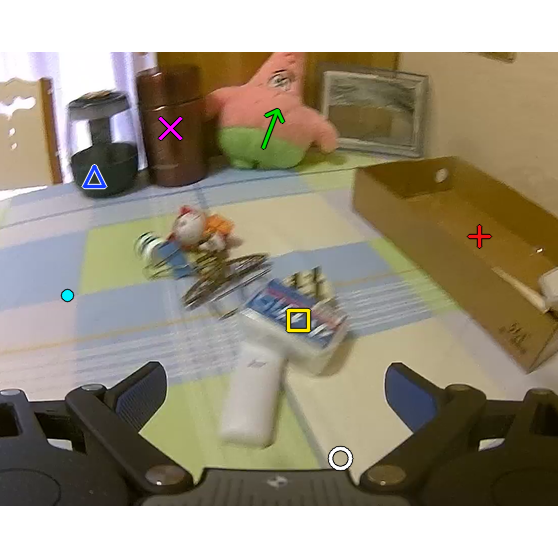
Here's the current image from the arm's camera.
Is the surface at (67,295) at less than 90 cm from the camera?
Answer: yes
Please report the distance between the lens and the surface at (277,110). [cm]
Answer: approximately 55.9 cm
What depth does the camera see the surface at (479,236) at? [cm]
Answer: approximately 47.8 cm
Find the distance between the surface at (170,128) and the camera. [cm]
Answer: approximately 53.7 cm
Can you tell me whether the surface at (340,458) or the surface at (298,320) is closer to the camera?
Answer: the surface at (340,458)
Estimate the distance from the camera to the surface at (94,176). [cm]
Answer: approximately 53.0 cm
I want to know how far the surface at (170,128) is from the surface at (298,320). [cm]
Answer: approximately 39.8 cm
